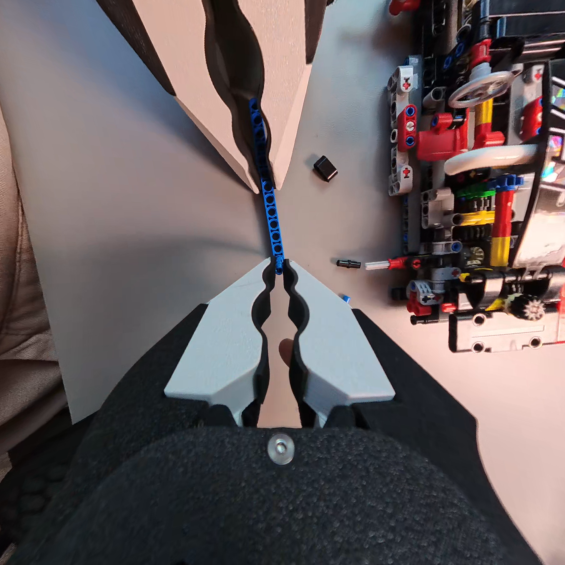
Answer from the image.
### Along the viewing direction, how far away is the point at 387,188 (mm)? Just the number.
164

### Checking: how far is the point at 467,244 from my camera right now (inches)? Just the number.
6.2

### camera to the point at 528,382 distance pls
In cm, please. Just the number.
19.2

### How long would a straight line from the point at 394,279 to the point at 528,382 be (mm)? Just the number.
145

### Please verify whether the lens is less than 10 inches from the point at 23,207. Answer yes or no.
yes

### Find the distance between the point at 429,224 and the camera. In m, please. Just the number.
0.149

